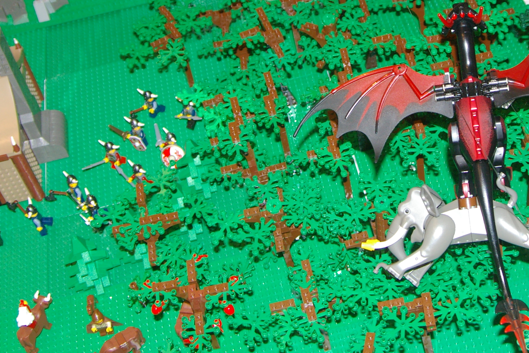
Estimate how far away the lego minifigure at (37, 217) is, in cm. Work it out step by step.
Opposite edges: (27, 200), (52, 223)
Physical size ≈ 4.2 cm
Size in the image = sqrt((52 - 27)^2 + (223 - 200)^2) = 34 px
Focal length ≈ 970 px
Depth = focal length * physical size / size in the image = 970 * 4.2 / 34 = 119.8 cm
